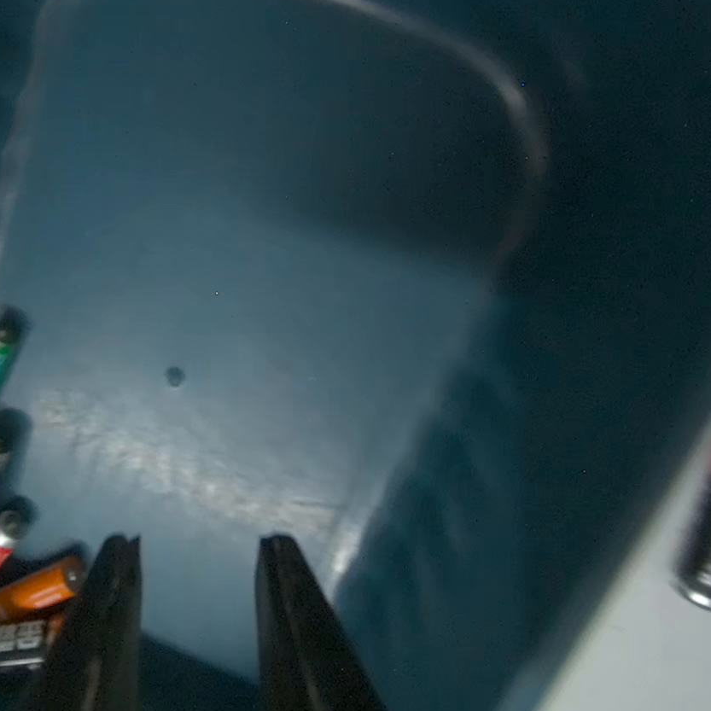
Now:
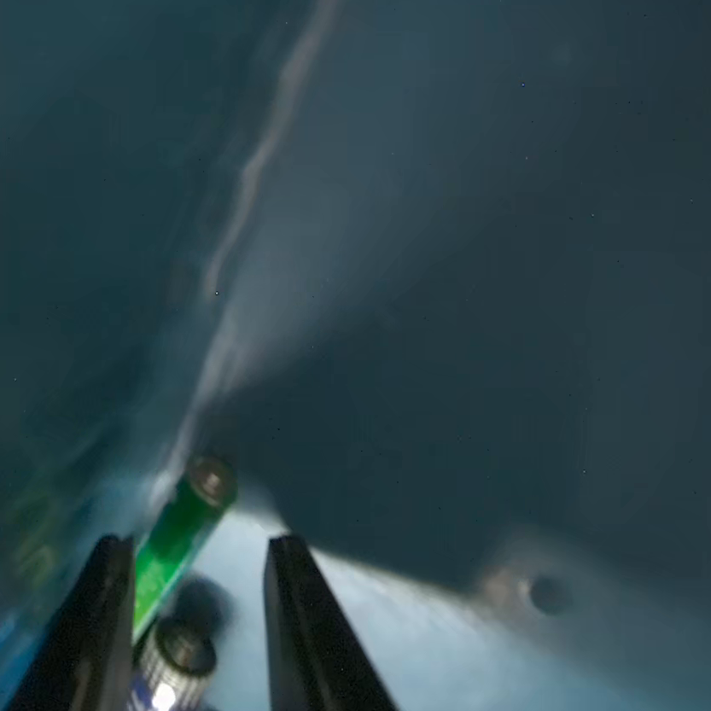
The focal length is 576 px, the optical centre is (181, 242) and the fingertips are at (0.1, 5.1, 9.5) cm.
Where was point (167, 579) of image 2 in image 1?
out of view
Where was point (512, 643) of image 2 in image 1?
[161, 408]
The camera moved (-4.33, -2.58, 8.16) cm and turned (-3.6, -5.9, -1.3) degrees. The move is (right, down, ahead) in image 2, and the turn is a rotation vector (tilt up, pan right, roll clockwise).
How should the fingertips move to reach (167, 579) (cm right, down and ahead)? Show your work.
Match in image 1: out of view, so can't triangulate
Depth ≈ 10.3 cm
Right of the camera ≈ -0.2 cm
Down from the camera ≈ 5.6 cm
From the fingertips = (right, down, depth) − fingertips = (-0.2, 5.6, 10.3) − (0.1, 5.1, 9.5) = (-0.3, 0.5, 0.8) cm
Between the fingers? yes
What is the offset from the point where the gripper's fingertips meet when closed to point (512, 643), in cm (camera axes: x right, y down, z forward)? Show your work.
Match in image 1: (161, 408)
Lens distortion: small
Without the rotation = (161, 408) rotated by (3.6, 5.9, 1.3) degrees = (217, 370)
Parallax in x = 217 − 512 = -295 px
Pixels from centre = 217 − 181 = 36 px
Depth = (focal length × move right − pixels from centre × move ahead) ÷ parallax = (576 × (-4.33) − 36 × 8.16) ÷ (-295) = (-2494.08 − 293.76) ÷ (-295) = -2787.84 ÷ (-295) = 9.5 cm
Right of the camera ≈ 5.4 cm
Down from the camera ≈ 6.2 cm
From the fingertips = (right, down, depth) − fingertips = (5.4, 6.2, 9.5) − (0.1, 5.1, 9.5) = (5.3, 1.1, 0.0) cm
Between the fingers? no
